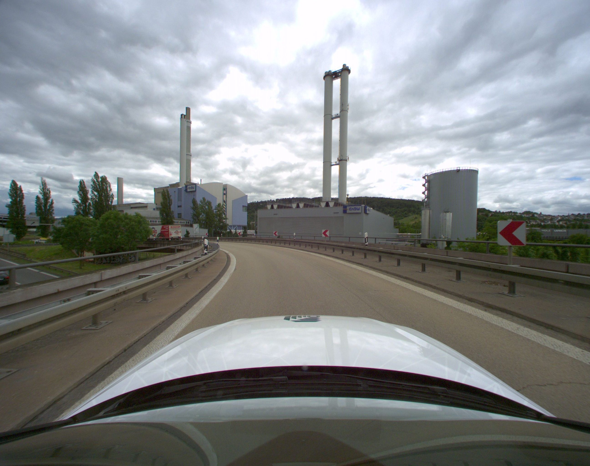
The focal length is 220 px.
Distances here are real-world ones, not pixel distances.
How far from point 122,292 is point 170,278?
1.69 meters

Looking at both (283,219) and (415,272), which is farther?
(283,219)

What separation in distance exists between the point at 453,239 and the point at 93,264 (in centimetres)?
6502

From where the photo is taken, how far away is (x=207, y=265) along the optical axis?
10.6 m

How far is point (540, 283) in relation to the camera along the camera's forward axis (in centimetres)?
375

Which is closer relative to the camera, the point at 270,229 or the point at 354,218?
the point at 354,218

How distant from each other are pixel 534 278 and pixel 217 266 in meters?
10.3

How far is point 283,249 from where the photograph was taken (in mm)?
20391

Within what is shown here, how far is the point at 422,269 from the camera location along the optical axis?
23.6 feet

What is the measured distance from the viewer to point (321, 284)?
6281 millimetres

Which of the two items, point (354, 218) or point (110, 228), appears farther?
point (354, 218)

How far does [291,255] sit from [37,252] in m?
70.9

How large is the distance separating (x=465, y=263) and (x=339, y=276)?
3398 mm

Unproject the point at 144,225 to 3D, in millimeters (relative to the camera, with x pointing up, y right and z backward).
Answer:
(1055, -24947, -35631)

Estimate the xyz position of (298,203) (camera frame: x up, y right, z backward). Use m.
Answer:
(8.85, -0.04, -69.38)

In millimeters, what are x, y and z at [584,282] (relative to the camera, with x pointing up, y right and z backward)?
(-737, 4162, -3214)

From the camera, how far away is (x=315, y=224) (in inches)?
2568

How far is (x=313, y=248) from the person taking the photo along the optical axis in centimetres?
1845

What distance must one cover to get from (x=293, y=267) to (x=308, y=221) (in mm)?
56836

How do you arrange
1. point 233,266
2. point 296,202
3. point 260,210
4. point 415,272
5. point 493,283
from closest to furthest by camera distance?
point 493,283 < point 415,272 < point 233,266 < point 296,202 < point 260,210

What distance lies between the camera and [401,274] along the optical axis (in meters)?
6.94

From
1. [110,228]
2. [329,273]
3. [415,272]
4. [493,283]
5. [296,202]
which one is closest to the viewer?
[493,283]

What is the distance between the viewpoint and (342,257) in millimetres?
11719
